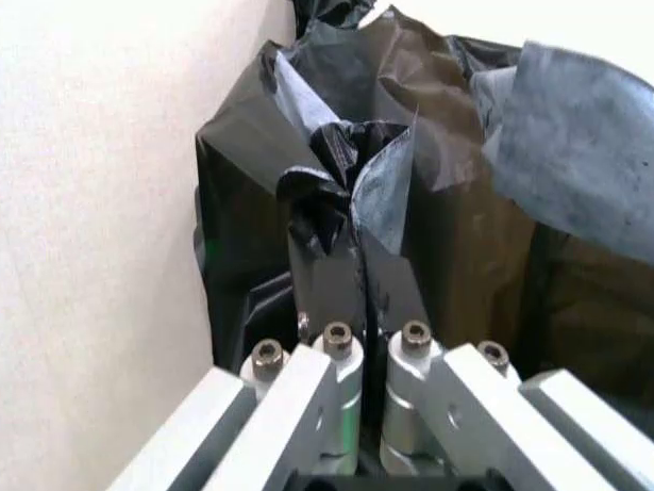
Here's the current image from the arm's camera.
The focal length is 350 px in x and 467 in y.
> Give the depth of pixel (186, 371) relative to the camera.
Estimated at 34.6 centimeters.
> Give the depth of pixel (118, 42) relative to the camera.
Estimated at 24.8 centimeters.
> Give the depth of pixel (239, 217) relative to the camera.
Estimated at 15.8 centimeters.
